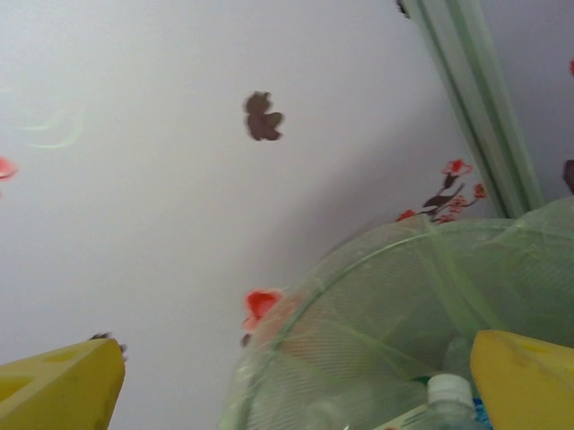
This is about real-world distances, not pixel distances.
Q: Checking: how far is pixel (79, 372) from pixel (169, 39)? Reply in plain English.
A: Estimated: 0.248 m.
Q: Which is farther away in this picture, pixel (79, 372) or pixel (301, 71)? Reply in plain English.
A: Pixel (301, 71) is farther.
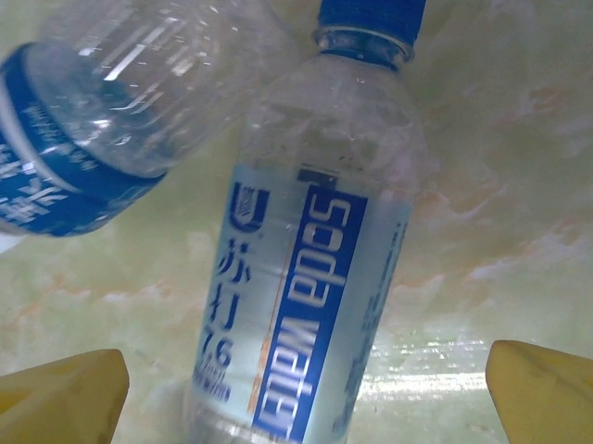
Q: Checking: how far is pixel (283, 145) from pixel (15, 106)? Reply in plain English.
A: Estimated: 0.085 m.
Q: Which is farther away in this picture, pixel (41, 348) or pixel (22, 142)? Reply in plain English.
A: Pixel (41, 348) is farther.
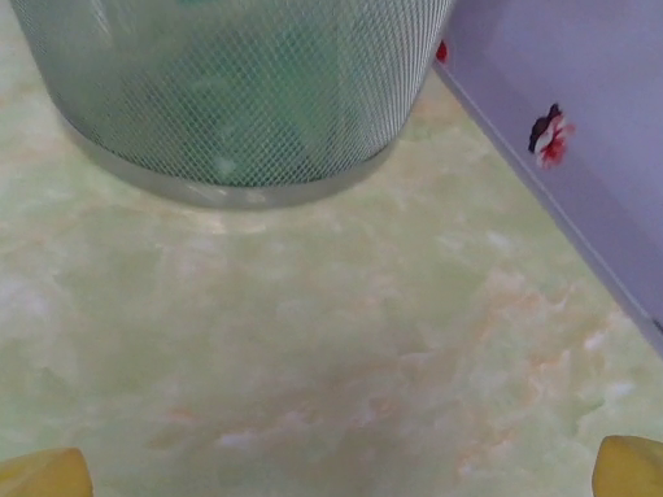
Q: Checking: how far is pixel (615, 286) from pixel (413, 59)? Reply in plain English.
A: Estimated: 0.163 m.
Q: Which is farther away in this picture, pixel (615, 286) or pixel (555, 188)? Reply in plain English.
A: Pixel (555, 188) is farther.
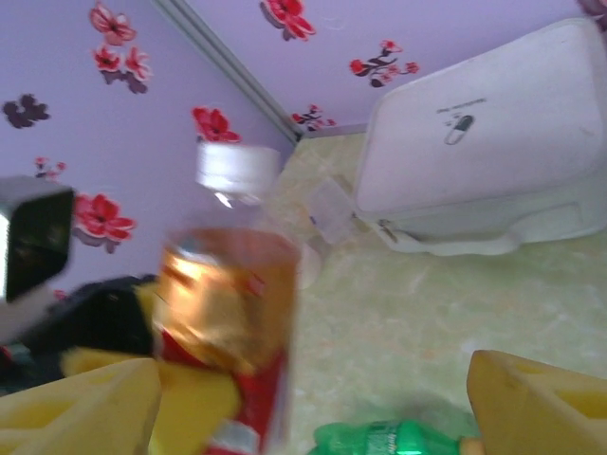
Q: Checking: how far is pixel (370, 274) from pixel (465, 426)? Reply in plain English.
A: Estimated: 0.206 m.
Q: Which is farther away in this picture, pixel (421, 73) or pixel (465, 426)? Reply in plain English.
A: Pixel (421, 73) is farther.
